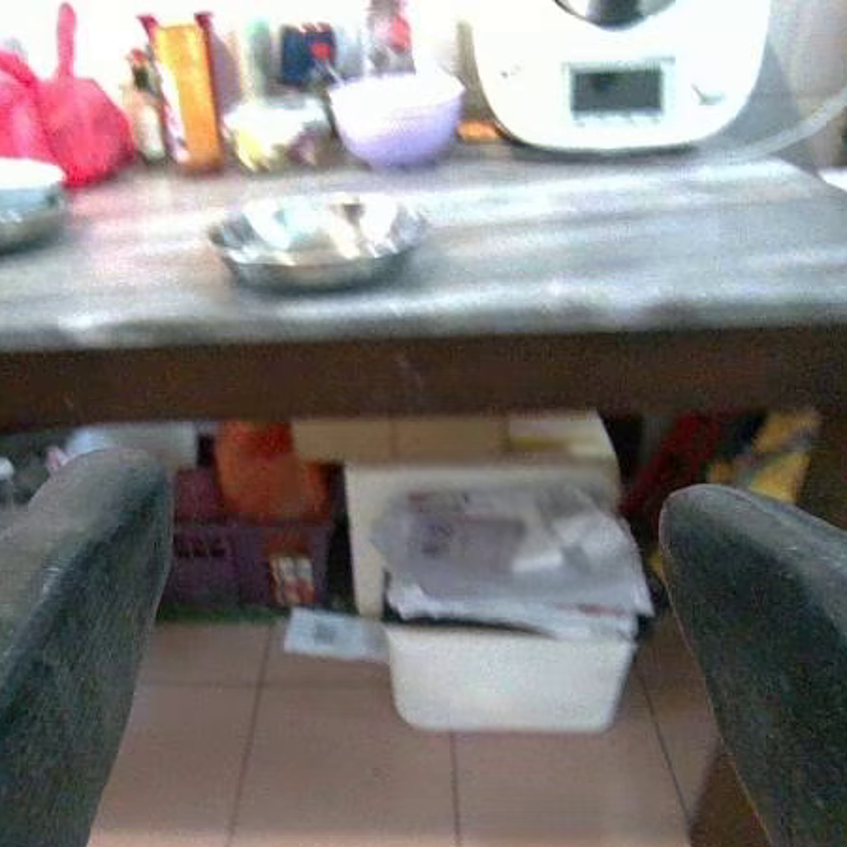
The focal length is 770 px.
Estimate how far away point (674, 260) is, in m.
0.53
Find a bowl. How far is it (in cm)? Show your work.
Location: (394, 121)
Opposite edges: (338, 126), (458, 115)
Span in the image = √((458 − 338)² + (126 − 115)²) = 121 px
Real span ≈ 12.6 cm
Distance = focal length × real span / span in the image = 770 × 12.6 / 121 = 80.2 cm
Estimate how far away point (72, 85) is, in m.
0.83
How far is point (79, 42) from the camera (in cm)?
100.7
